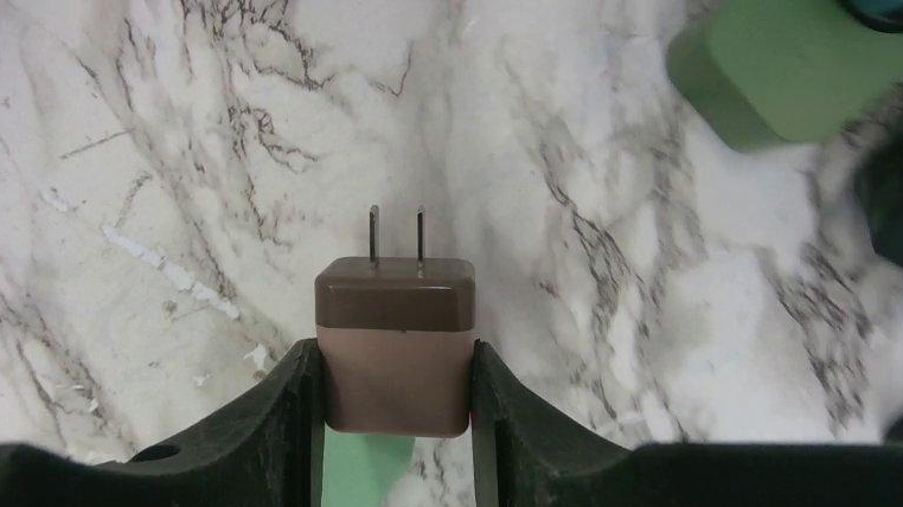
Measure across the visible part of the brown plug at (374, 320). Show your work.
True size ≈ 4.1 cm
Edge pixels: (315, 319), (473, 323)
Apparent size = sqrt((473 - 315)^2 + (323 - 319)^2) = 158 px
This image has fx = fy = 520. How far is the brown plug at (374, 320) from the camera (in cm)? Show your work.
Distance from the camera = focal length * true size / apparent size = 520 * 4.1 / 158 = 13.5 cm
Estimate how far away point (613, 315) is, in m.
0.18
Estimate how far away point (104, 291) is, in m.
0.20
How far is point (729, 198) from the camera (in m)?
0.17
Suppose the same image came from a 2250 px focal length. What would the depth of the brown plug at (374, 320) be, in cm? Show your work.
Distance from the camera = focal length * true size / apparent size = 2250 * 4.1 / 158 = 58.4 cm
